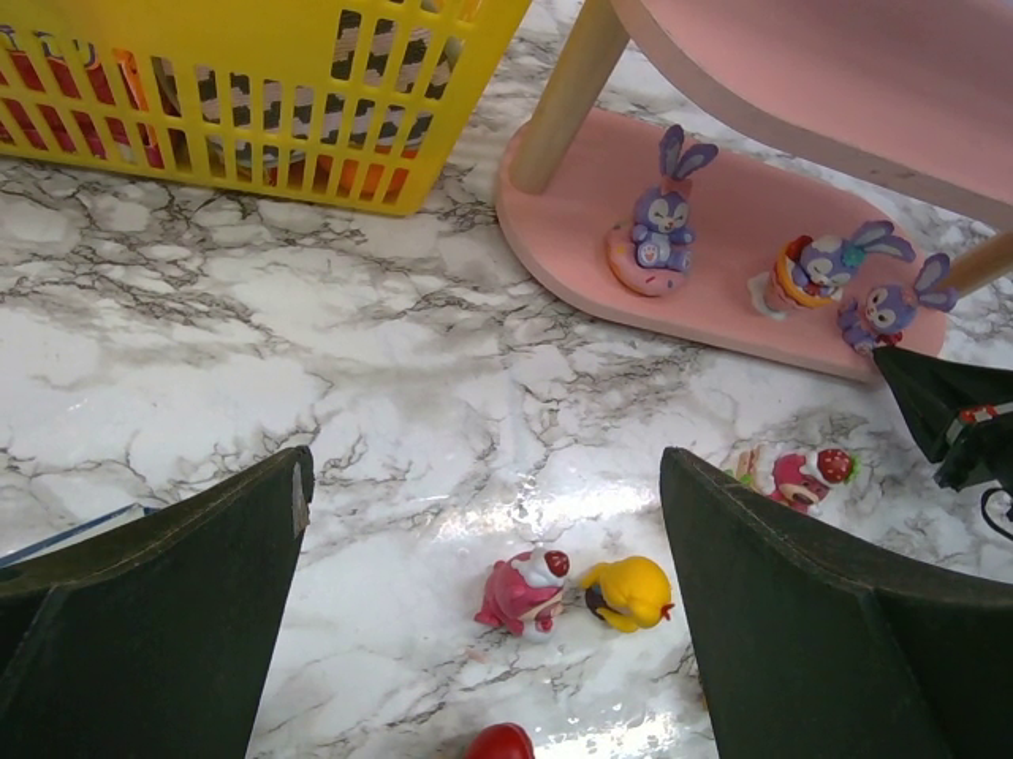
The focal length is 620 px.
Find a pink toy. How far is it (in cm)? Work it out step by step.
Position in the image: (523, 593)
Opposite edges: (488, 577), (561, 600)
Size in the image = sqrt((561 - 488)^2 + (600 - 577)^2) = 77 px
Physical size ≈ 3.9 cm
Distance = focal length * physical size / size in the image = 620 * 3.9 / 77 = 31.4 cm
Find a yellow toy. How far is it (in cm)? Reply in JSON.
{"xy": [632, 593], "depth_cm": 31.7}
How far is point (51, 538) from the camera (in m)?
0.269
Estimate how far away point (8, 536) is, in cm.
28.5
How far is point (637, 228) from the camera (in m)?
0.398
